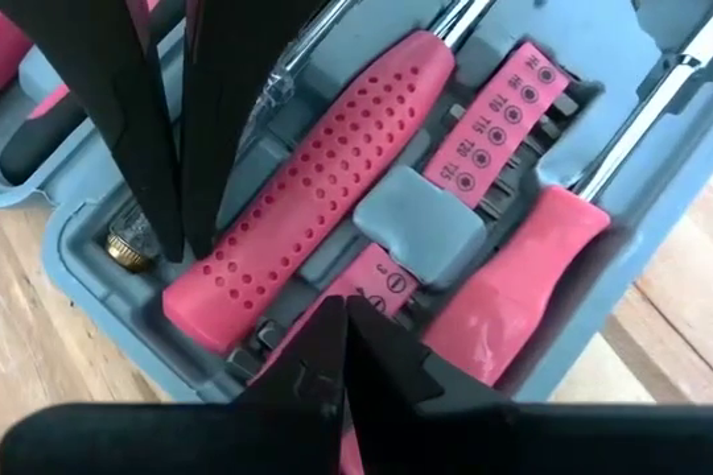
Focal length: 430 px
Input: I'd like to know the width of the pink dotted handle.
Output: Roughly 0.020 m
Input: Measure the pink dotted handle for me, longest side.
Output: Roughly 0.099 m
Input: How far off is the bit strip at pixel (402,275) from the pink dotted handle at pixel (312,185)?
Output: Roughly 0.031 m
